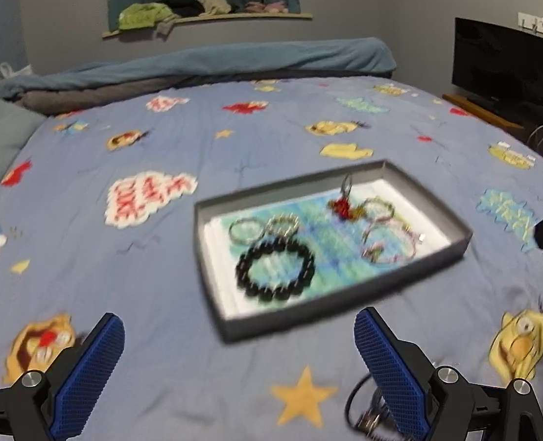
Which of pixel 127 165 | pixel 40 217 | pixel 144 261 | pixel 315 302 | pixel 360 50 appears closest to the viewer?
pixel 315 302

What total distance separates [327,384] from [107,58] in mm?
2427

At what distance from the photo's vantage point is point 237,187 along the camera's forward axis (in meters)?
0.46

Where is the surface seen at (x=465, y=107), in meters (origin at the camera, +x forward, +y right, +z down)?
(1.277, 1.044, -0.597)

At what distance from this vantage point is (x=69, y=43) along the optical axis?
159.5 cm

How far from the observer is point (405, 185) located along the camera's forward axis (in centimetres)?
40.8

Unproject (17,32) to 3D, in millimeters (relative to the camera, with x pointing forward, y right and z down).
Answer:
(1270, -1783, -1425)

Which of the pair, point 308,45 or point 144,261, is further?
point 308,45

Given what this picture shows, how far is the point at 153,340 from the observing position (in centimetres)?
24.4

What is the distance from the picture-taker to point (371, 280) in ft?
0.85

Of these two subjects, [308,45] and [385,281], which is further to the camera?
[308,45]

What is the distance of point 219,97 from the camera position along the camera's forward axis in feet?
3.03

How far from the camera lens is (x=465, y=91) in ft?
4.79

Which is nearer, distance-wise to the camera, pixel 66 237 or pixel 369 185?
pixel 66 237

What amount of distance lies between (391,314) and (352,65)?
1.22 m

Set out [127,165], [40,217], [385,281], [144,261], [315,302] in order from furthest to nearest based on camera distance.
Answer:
[127,165], [40,217], [144,261], [385,281], [315,302]

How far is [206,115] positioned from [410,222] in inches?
24.17

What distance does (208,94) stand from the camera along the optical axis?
97.6cm

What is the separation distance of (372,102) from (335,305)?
77.8 centimetres

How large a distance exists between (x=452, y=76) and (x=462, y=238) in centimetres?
171.9

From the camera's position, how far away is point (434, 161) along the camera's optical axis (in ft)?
1.70

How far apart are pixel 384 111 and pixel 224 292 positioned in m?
0.71

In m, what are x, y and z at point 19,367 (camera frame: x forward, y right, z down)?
(0.190, -0.241, 0.143)
